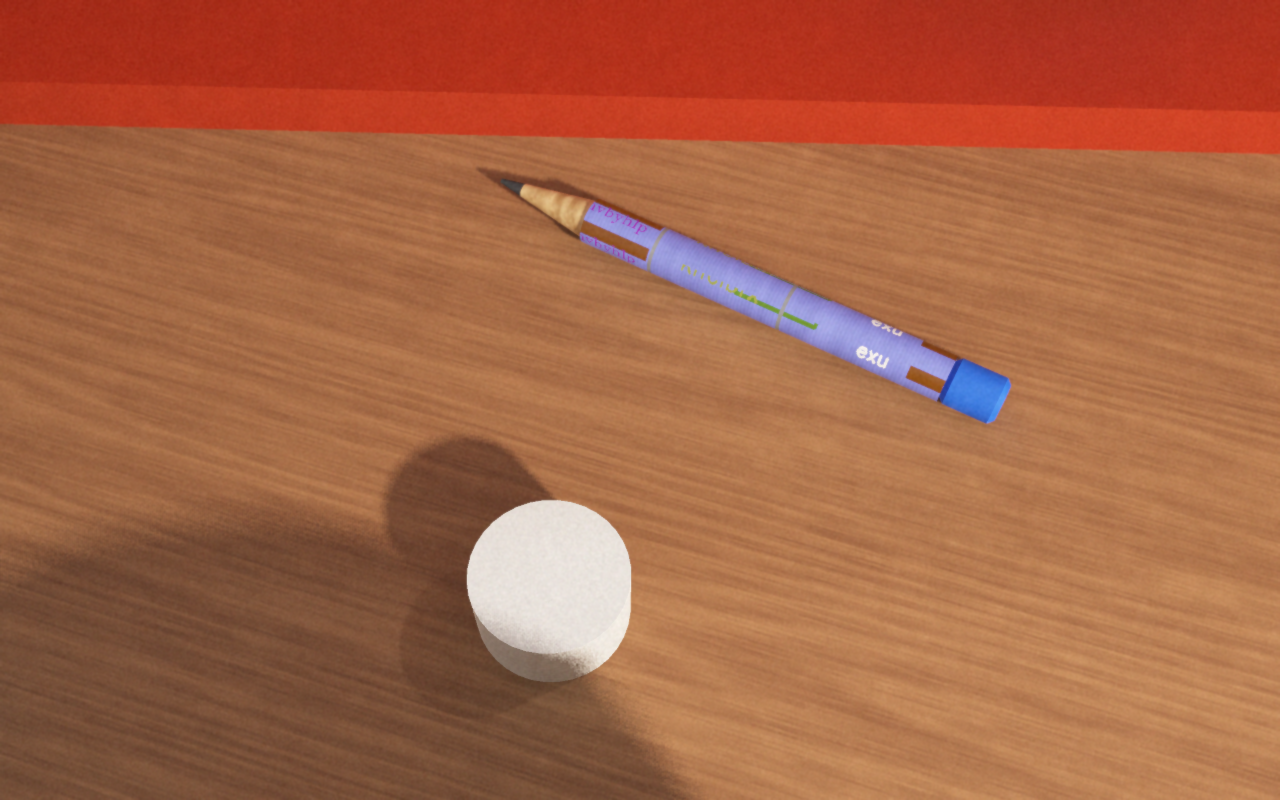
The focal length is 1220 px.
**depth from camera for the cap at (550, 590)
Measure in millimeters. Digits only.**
183

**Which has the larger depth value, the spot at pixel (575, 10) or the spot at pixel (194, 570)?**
spot at pixel (575, 10)

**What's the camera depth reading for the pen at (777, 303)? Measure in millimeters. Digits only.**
217

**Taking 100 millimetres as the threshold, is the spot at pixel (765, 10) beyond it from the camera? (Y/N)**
Y

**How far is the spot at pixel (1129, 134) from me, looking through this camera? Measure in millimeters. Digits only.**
243

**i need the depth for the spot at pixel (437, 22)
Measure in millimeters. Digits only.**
246

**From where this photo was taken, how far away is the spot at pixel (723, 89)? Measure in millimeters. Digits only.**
238

